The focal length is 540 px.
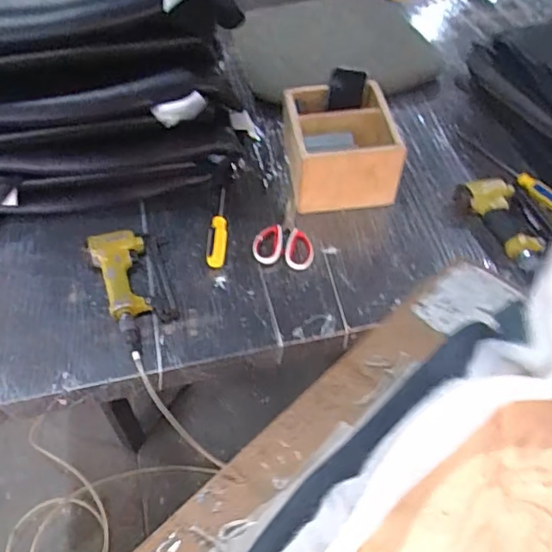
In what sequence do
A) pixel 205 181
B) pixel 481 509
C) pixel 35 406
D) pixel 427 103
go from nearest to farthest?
pixel 481 509 < pixel 35 406 < pixel 205 181 < pixel 427 103

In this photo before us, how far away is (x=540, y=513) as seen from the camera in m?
0.39

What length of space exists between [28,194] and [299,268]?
1.797 feet

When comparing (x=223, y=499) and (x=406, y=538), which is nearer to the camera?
(x=406, y=538)

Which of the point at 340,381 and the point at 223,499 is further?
the point at 340,381

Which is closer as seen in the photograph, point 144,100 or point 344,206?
point 144,100

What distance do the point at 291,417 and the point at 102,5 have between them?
72.9 centimetres

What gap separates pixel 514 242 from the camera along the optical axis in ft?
3.30

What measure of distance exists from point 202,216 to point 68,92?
32.9 centimetres

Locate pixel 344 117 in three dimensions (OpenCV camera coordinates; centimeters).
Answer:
(14.0, -32.4, 111.7)

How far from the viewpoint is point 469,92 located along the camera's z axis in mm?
1450

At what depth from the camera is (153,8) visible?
2.836 ft

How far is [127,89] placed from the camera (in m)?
0.92

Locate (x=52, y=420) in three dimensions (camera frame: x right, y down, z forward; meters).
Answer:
(-0.689, 0.447, 1.642)

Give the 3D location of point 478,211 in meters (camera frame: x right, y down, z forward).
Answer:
(0.400, -0.126, 1.082)

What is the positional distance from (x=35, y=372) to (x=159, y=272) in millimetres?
264

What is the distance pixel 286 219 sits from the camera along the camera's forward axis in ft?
3.56

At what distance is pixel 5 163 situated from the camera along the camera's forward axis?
38.67 inches

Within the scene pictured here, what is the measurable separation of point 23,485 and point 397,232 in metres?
1.28

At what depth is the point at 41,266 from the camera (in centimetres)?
104.2

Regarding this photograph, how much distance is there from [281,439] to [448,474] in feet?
0.48

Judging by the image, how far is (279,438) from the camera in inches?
18.98

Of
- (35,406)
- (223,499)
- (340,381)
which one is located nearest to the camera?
(223,499)
